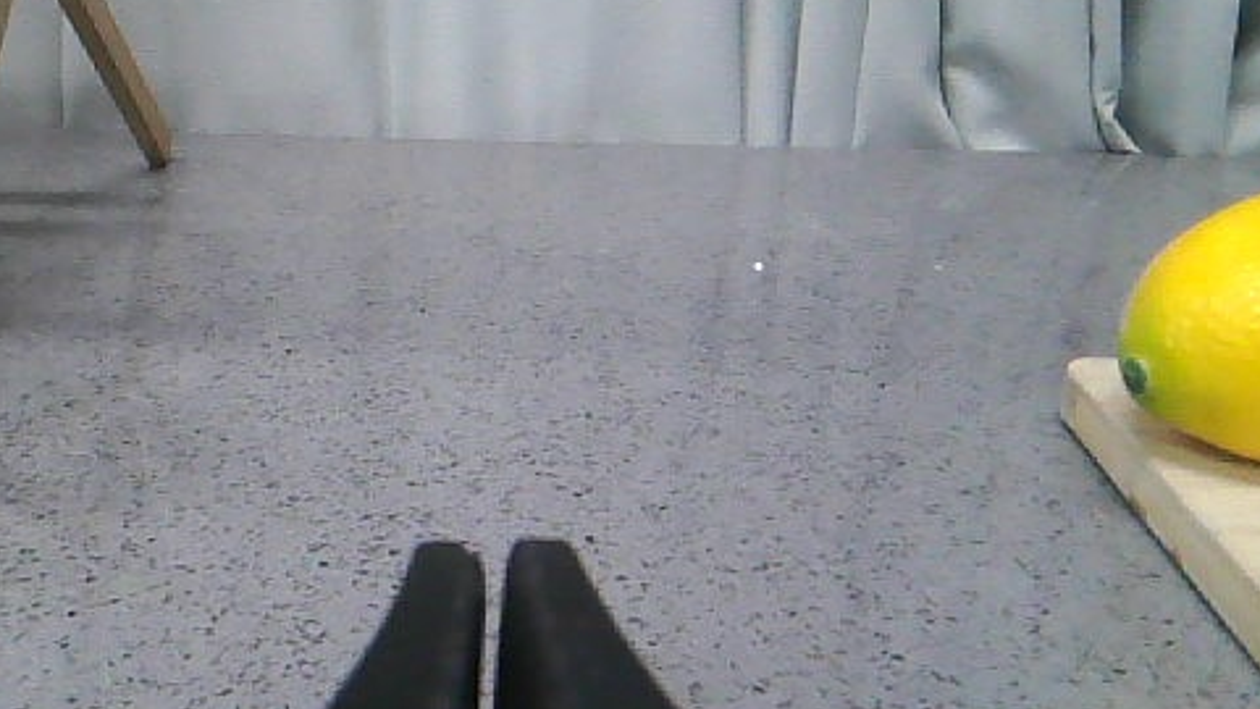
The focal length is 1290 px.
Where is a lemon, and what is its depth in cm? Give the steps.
Pixel: (1224, 342)
Edge pixels: (1225, 208), (1225, 447)
Size in pixels = 447 - 208 = 239 px
Actual size ≈ 6.0 cm
Depth = focal length × actual size / size in pixels = 1290 × 6.0 / 239 = 32.4 cm
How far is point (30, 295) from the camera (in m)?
0.479
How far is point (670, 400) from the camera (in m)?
0.398
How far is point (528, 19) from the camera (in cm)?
69.6
